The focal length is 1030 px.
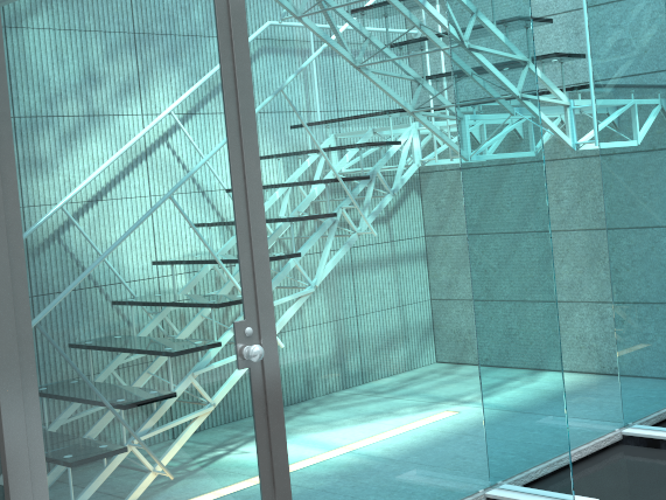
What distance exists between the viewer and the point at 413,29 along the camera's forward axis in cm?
365

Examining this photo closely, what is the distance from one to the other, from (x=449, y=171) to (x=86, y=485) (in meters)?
1.70

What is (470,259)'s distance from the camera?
3827mm

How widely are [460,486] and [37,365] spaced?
1704 mm

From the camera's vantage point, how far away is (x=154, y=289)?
2936 millimetres

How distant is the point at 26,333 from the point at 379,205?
4.25 ft

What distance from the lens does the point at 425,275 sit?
12.0 ft

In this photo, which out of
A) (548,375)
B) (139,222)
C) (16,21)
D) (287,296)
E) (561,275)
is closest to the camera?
(16,21)

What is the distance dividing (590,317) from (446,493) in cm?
111

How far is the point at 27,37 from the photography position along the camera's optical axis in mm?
2694

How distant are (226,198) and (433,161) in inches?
36.2

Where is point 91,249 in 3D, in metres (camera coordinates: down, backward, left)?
(0.00, -2.81, 0.63)

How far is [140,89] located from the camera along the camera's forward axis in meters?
2.91

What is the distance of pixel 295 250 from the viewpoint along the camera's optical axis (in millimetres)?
3271

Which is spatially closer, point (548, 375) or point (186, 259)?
point (186, 259)

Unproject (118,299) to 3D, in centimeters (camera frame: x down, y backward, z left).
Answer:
(13, -286, 57)

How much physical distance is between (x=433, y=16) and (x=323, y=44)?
22.2 inches

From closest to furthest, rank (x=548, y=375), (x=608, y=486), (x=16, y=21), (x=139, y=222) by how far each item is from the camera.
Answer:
(x=16, y=21), (x=139, y=222), (x=548, y=375), (x=608, y=486)

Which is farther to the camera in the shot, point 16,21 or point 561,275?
point 561,275

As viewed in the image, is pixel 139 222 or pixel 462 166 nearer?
pixel 139 222

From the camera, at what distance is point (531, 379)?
12.1ft

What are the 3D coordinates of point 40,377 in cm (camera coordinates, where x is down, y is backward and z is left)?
(32, -271, 73)

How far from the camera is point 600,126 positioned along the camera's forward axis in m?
4.42
